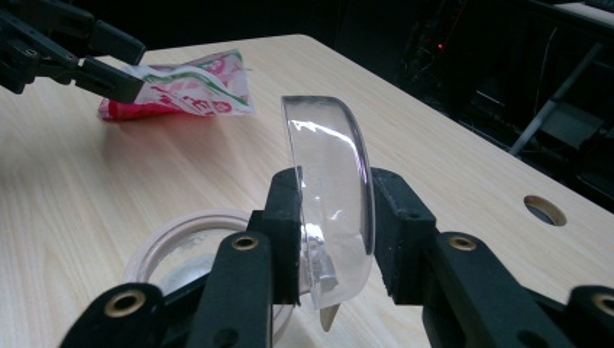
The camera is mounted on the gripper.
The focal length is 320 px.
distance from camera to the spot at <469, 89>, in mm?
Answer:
1556mm
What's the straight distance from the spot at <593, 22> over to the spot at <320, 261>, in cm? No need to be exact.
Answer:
121cm
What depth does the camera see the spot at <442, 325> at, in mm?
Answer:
67mm
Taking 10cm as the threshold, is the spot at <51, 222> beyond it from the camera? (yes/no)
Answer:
yes
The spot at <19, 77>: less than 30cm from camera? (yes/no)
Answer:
yes
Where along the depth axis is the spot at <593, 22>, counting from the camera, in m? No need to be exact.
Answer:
0.87m
